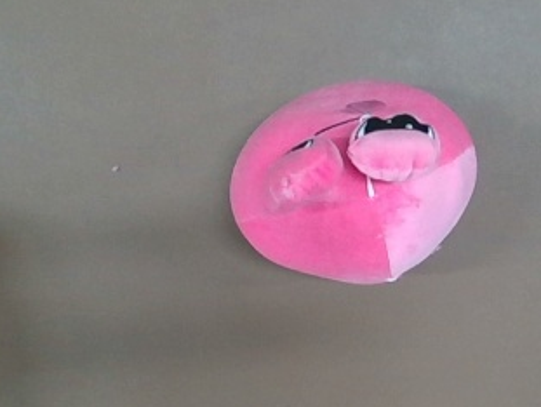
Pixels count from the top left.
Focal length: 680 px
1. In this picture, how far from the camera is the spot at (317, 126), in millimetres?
The depth is 468 millimetres.
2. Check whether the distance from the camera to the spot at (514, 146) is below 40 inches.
yep
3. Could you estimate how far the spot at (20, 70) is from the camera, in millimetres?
The camera is 618 millimetres from the spot at (20, 70).
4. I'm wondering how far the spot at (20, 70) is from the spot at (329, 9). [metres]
0.272 metres or so.
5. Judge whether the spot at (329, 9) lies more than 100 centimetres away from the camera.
nope
